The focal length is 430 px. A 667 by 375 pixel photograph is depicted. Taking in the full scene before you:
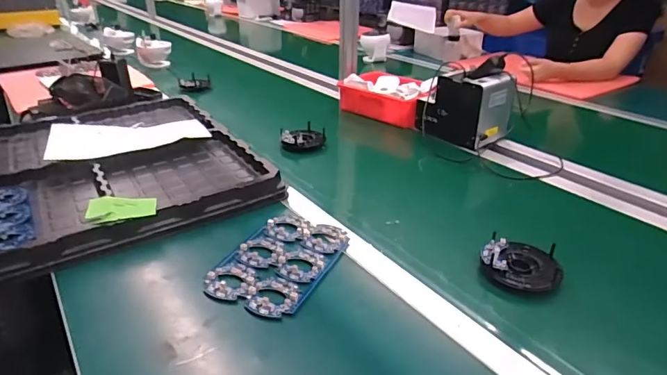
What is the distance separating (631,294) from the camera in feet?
2.920

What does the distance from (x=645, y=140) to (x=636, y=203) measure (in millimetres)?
813

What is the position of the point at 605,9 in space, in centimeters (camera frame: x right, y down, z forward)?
(94.2, -61.7, 150.5)

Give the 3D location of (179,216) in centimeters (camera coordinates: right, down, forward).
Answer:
(-23.6, 4.4, 66.7)

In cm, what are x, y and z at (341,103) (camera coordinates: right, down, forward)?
(2.2, -23.1, 119.7)

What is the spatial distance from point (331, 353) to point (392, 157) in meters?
0.752

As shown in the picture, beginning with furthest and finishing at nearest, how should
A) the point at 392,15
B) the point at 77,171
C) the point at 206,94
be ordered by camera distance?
the point at 392,15 → the point at 206,94 → the point at 77,171

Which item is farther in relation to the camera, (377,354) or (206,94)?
(206,94)

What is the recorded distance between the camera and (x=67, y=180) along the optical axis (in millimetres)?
786

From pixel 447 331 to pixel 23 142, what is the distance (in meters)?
0.952

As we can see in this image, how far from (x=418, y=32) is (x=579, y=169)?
3.834 feet

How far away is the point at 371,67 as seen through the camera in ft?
5.856

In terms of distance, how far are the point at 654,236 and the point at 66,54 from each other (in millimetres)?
2041

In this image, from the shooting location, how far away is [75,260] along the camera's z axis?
60.8 centimetres

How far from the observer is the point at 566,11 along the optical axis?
1749mm

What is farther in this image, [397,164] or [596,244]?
[397,164]

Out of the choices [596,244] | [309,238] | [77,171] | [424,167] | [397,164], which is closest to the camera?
[309,238]

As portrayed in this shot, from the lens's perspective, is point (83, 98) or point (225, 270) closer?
point (225, 270)

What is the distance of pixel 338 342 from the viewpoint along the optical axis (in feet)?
1.634

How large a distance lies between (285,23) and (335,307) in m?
2.561

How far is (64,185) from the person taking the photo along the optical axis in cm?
77.3

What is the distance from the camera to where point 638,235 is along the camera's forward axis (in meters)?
0.824

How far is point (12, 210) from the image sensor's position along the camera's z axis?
68.4cm
